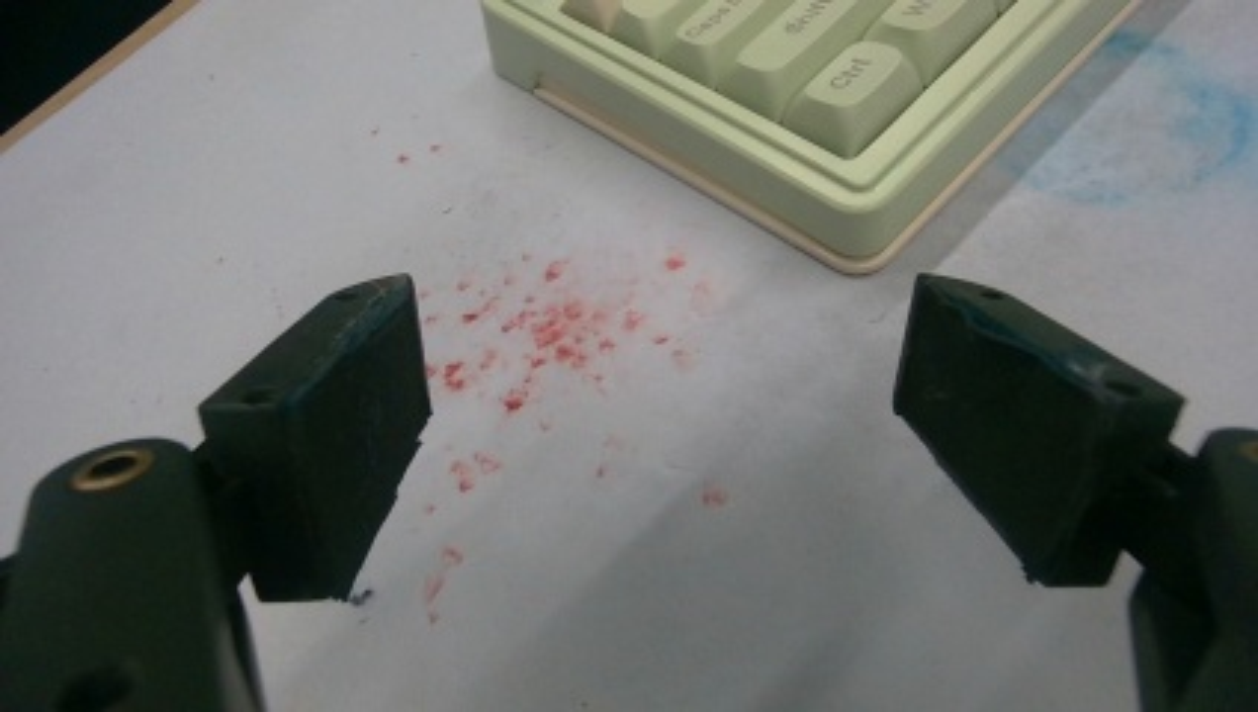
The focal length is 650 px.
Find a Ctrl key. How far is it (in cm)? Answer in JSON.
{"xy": [867, 84], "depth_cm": 12.3}
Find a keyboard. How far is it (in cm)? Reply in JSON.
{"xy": [823, 111], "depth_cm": 12.5}
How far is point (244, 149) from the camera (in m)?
0.24
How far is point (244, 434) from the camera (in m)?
0.07
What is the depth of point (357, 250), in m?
0.20
